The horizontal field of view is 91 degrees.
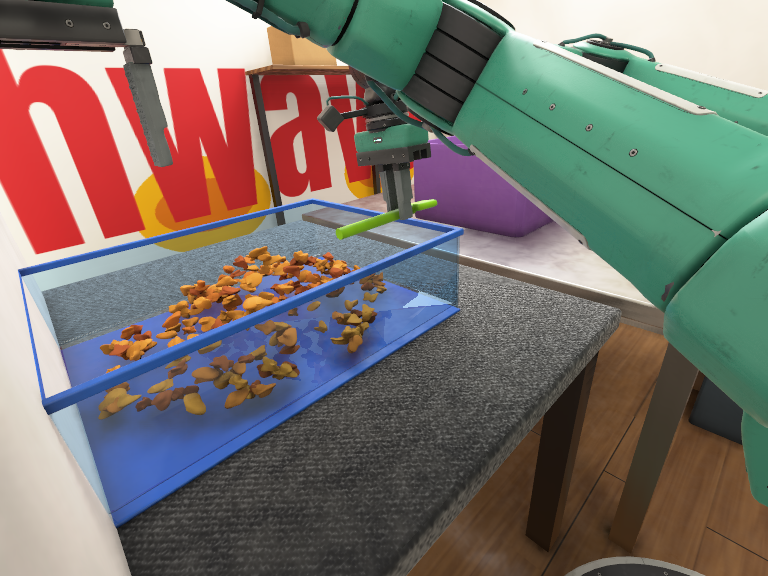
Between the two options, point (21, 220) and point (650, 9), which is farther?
point (650, 9)

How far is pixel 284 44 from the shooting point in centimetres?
155.6

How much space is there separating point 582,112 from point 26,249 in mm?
1739

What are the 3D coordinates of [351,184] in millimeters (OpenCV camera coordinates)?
(-189, -602, 2205)

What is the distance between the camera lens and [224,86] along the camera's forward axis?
1.603m

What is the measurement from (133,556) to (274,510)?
0.146 meters

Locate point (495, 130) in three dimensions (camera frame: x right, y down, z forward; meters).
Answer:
(0.082, -0.116, 0.280)

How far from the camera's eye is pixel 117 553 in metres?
0.368

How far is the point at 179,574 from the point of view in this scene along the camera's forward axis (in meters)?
0.382

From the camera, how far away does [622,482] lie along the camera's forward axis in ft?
4.142

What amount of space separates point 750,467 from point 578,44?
607 mm

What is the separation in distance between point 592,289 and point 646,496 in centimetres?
57.4

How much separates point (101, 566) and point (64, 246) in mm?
1497

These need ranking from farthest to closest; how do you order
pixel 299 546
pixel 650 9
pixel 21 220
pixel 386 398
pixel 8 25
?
pixel 650 9
pixel 21 220
pixel 386 398
pixel 299 546
pixel 8 25

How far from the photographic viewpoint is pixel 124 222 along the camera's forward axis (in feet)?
4.885

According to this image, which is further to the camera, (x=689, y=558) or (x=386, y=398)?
(x=689, y=558)

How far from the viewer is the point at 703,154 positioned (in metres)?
0.182

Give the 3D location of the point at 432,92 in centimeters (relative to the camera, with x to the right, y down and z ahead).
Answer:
(4.3, -17.4, 33.8)

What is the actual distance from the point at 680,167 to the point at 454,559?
1230 mm

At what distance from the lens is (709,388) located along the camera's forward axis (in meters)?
1.370

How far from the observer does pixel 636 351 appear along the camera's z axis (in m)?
1.882

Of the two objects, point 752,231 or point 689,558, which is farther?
point 689,558

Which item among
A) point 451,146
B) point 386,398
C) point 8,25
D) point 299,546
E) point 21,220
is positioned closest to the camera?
point 8,25
